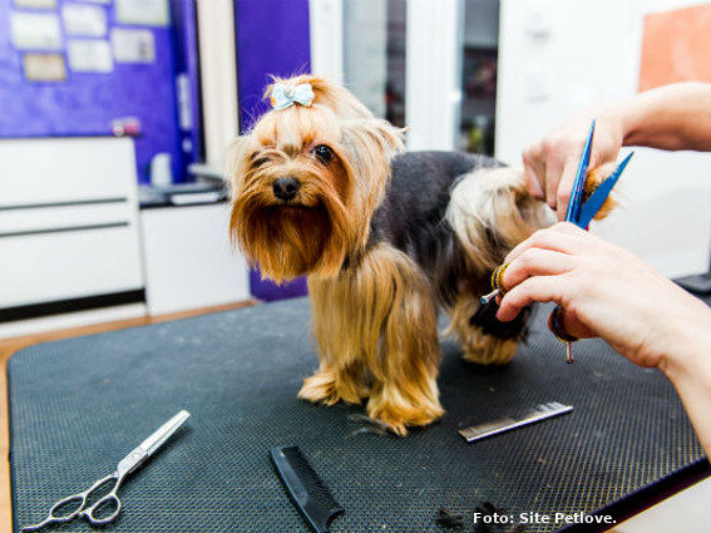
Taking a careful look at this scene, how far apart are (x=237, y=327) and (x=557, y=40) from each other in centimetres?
139

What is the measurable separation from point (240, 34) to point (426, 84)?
1.86 meters

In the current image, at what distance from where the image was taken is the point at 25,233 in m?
3.15

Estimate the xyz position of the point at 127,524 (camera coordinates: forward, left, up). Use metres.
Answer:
(0.71, 0.30, -0.34)

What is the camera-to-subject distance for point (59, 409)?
3.38 ft

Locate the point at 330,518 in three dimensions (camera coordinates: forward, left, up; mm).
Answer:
(711, 33, -332)

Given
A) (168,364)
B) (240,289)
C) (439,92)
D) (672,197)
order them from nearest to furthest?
(168,364), (672,197), (439,92), (240,289)

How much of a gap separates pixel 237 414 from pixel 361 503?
35cm

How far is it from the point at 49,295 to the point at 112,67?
7.12 feet

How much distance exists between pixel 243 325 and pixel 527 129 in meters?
1.23

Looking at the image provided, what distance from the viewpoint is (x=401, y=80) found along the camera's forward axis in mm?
2569

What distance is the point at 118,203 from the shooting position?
3.36 meters

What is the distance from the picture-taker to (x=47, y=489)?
773 mm

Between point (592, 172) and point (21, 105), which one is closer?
point (592, 172)

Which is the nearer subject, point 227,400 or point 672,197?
point 227,400

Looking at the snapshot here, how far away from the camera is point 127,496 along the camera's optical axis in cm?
77

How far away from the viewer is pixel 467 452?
0.87 meters

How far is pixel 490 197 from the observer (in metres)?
1.07

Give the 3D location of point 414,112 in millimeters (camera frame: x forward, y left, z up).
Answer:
(2393, -261, 683)

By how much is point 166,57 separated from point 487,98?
10.7ft

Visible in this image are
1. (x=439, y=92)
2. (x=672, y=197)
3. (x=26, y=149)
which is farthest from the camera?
(x=26, y=149)

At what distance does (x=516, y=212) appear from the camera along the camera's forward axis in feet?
3.51

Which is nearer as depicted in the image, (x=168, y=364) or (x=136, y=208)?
(x=168, y=364)
